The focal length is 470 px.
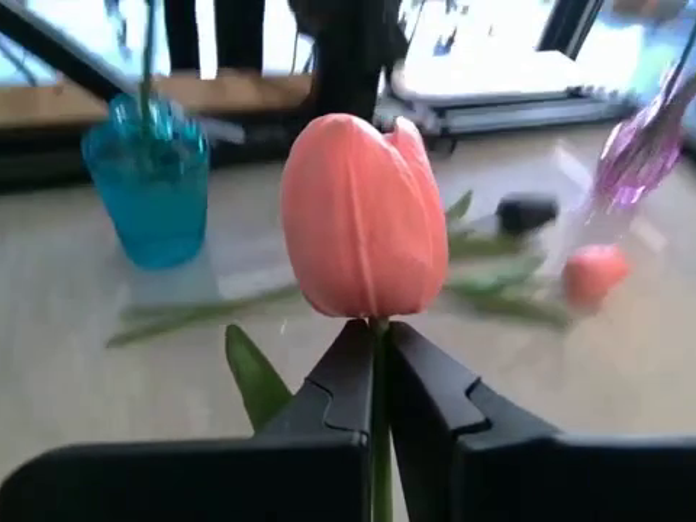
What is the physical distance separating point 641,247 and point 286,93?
353 mm

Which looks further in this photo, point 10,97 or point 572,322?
point 10,97

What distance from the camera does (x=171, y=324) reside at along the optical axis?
275mm

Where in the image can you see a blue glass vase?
(154, 174)

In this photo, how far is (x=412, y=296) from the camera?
4.08 inches

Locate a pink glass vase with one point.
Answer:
[640, 145]

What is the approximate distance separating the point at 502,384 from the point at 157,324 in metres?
0.206

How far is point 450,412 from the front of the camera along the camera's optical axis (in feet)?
0.212

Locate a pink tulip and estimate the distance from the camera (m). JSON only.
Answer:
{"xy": [364, 218], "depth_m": 0.098}

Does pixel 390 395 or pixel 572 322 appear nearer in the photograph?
pixel 390 395

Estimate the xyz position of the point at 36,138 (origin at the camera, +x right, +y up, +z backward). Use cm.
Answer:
(-24.3, 9.6, -36.1)

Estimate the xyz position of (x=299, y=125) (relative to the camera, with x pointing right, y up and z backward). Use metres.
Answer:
(-0.043, 0.121, -0.417)

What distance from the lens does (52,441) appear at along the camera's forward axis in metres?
0.220

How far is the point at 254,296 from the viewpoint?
29.8 centimetres

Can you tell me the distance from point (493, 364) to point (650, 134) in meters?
0.268

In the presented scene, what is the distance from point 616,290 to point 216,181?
31.8cm

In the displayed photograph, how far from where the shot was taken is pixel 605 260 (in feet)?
1.071

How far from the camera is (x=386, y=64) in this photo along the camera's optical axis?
1.258 ft

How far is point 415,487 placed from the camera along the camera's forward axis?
77mm

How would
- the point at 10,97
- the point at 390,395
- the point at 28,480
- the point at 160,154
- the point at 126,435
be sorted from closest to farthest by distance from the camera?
1. the point at 28,480
2. the point at 390,395
3. the point at 126,435
4. the point at 160,154
5. the point at 10,97
